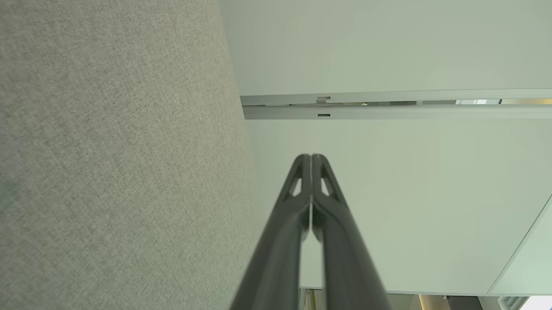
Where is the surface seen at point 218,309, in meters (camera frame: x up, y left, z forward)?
(-0.181, 0.066, 0.315)

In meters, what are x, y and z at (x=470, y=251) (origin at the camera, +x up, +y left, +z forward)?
(-0.403, -0.806, 0.993)

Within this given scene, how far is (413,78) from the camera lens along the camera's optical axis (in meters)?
0.634

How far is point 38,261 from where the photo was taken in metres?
0.138

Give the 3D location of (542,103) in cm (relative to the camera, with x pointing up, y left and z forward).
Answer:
(14.6, -75.9, 64.2)

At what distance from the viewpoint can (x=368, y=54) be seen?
0.614 metres

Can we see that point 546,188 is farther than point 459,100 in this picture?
Yes

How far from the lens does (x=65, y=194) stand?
151 mm

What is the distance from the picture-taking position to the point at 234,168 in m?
0.372

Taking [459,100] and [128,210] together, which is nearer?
[128,210]

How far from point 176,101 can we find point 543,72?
0.863m

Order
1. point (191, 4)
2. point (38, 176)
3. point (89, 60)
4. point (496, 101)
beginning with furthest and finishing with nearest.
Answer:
point (496, 101) > point (191, 4) > point (89, 60) > point (38, 176)

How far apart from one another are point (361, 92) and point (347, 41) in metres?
0.140

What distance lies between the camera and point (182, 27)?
0.255m

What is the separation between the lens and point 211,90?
309 millimetres

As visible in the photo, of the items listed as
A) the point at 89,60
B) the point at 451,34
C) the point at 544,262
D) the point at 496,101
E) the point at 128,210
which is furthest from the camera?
the point at 544,262

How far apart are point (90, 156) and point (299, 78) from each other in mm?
571

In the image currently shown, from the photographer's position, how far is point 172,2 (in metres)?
0.240

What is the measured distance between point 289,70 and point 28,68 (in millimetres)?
579

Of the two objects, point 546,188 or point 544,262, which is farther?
point 544,262

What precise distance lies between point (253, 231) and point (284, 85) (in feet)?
1.302

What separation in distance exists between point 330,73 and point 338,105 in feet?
0.304

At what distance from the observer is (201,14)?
0.955 feet
